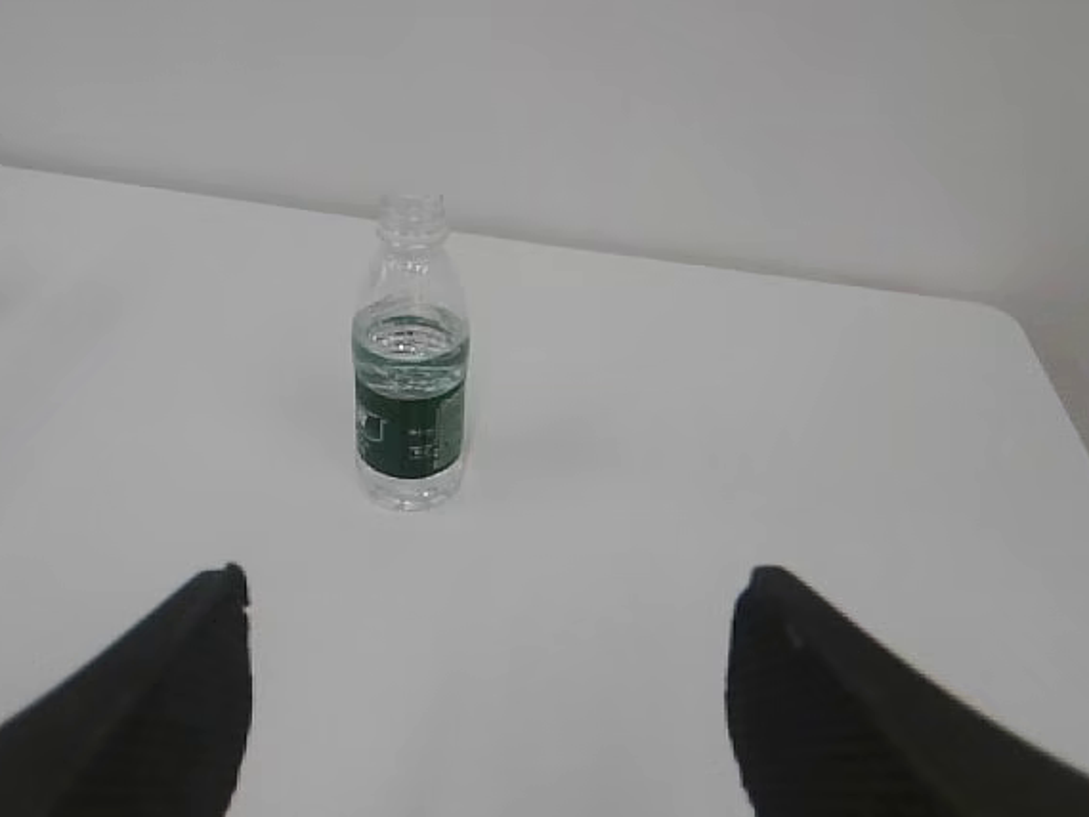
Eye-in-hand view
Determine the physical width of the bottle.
5.8 cm

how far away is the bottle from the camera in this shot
45.5 cm

